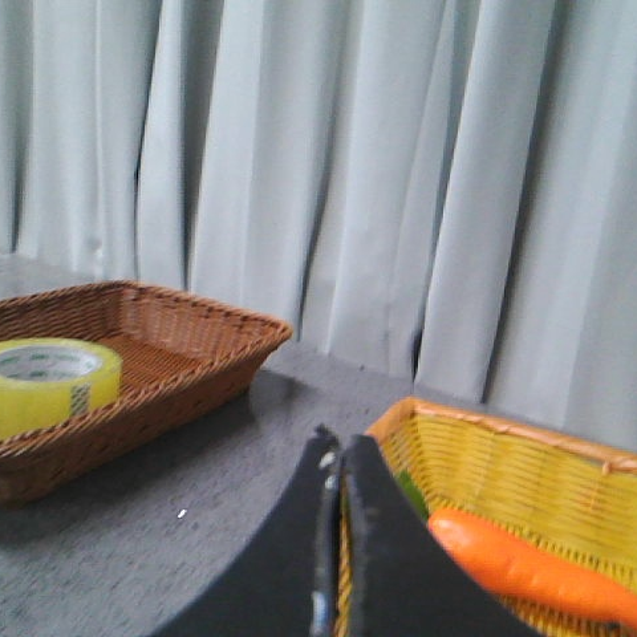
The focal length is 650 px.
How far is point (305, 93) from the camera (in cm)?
74.5
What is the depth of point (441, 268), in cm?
68.6
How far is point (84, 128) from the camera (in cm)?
91.7
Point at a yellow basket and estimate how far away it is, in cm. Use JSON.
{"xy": [599, 504], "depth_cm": 45.3}
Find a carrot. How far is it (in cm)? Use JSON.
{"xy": [504, 564], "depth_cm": 37.9}
